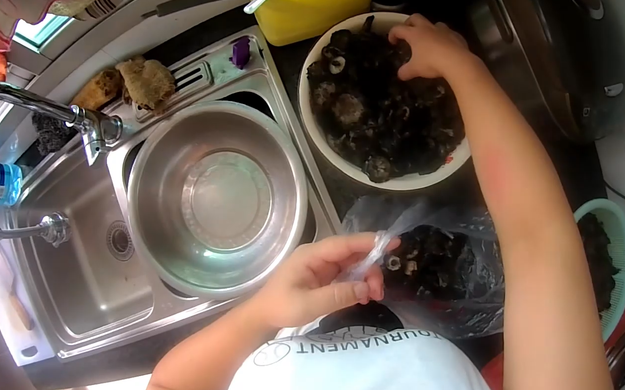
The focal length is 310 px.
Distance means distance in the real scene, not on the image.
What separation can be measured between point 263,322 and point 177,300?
0.317 meters

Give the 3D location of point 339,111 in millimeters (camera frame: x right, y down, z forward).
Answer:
(36, -116, 411)

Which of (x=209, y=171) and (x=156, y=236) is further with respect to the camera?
(x=209, y=171)

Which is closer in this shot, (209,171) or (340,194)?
(340,194)

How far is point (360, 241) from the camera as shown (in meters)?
0.238

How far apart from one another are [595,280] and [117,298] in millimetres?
1071

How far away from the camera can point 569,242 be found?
0.185 m

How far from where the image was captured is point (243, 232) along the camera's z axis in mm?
569

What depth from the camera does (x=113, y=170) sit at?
49.1 centimetres

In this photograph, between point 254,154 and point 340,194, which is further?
point 254,154

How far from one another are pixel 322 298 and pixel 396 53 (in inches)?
13.71

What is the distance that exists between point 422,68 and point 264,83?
0.891 ft

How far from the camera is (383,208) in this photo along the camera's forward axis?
0.422 m

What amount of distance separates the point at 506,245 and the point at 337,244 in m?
0.160

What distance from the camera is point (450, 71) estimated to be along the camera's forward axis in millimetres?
286

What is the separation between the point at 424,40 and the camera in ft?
0.992

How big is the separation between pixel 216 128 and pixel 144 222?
21.4cm

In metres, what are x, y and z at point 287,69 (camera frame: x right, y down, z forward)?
(-0.047, -0.213, 0.487)

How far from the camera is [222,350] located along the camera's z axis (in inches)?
10.45

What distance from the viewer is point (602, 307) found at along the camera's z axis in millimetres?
339

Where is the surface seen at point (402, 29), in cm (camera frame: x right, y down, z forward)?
(11.2, -21.9, 34.4)
